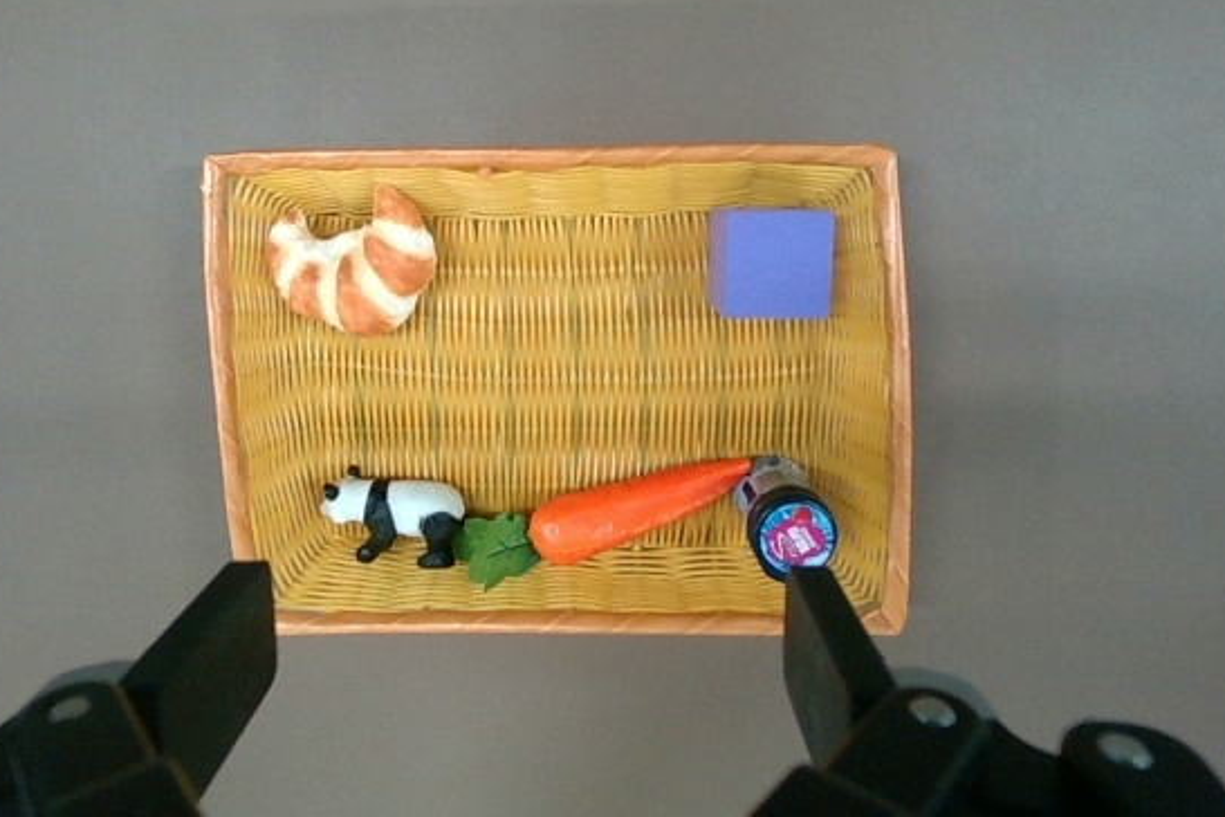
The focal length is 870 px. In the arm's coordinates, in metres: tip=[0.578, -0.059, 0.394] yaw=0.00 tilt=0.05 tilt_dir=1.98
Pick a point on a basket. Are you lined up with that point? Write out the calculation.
Basket: pixel (564, 357)
Where the gripper would land: (581, 361)
Offset right in the picture ≈ -0.010 m
Offset up in the picture ≈ 0.002 m
Picture right, in the arm's axes = (cos(yaw), sin(yaw)) = (cos(0.00), sin(0.00)) = (1.000, 0.000)
Picture up, in the arm's axes = (-sin(yaw), cos(yaw)) = (0.000, 1.000)
Move = offset right × picture right + offset up × picture up = -0.010 × (1.000, 0.000) + 0.002 × (0.000, 1.000) = (-0.010, 0.002) m
Goal = tip + move = (0.578, -0.059) + (-0.010, 0.002) = (0.568, -0.057) m
Distance to move = √((-0.010)² + 0.002²) = 0.010 m
Lined up (within 0.02 m)? 0.010 < 0.02, so yes
